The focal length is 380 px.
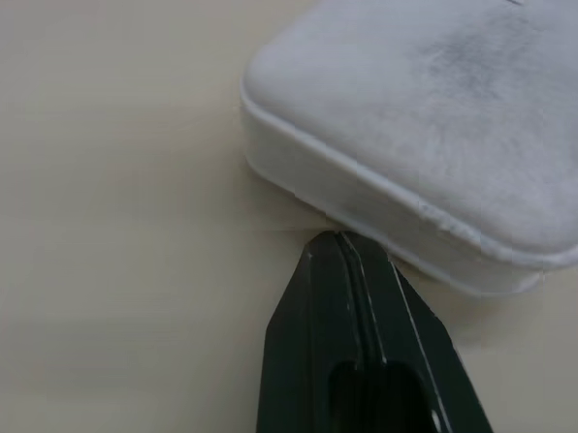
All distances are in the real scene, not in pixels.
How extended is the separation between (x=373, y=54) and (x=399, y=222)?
39mm

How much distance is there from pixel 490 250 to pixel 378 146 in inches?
1.10

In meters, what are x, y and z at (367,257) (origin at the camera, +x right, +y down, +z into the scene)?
(0.014, 0.007, 0.070)

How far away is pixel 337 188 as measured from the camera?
0.084 metres

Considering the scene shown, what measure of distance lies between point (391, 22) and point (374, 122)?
3.5 cm

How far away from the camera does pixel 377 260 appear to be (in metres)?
0.069

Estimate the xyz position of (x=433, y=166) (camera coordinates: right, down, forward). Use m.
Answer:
(0.027, -0.009, 0.071)

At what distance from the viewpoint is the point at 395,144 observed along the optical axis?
2.84 inches

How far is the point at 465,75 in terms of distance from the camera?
8.1 centimetres

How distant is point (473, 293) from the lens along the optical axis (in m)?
0.087

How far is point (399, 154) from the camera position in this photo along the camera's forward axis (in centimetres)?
7.1

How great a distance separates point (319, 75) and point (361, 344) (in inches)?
2.21

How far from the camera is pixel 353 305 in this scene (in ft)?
0.204

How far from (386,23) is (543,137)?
0.045m

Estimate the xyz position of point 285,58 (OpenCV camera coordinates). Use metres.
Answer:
(-0.001, -0.035, 0.084)

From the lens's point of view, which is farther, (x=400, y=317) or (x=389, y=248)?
(x=389, y=248)

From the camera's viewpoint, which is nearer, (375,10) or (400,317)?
(400,317)

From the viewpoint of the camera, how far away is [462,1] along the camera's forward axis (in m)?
0.097

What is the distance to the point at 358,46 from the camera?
0.285 ft

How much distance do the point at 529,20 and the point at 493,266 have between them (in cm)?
6.8
